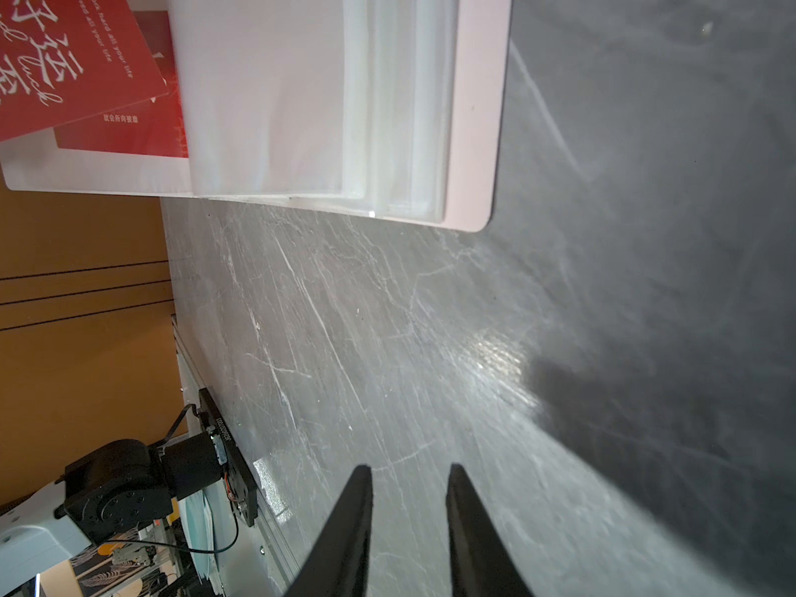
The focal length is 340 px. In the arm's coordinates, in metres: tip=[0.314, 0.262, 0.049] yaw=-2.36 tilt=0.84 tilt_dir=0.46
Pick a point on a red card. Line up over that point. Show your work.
Red card: at (44, 63)
Spot straight below the gripper: (486, 426)
Gap right in the picture ≈ -0.259 m
Gap up in the picture ≈ 0.150 m
Picture right, in the arm's axes = (cos(yaw), sin(yaw)) = (cos(-2.36), sin(-2.36)) = (-0.710, -0.704)
Picture up, in the arm's axes = (-sin(yaw), cos(yaw)) = (0.704, -0.710)
Move = gap right * picture right + gap up * picture up = -0.259 * (-0.710, -0.704) + 0.150 * (0.704, -0.710) = (0.289, 0.076) m
Target = tip + move = (0.314, 0.262) + (0.289, 0.076) = (0.603, 0.338) m
Length of the move = sqrt(0.289^2 + 0.076^2) = 0.299 m
Lined up before the move (within 0.02 m)? 0.299 >= 0.02, so no
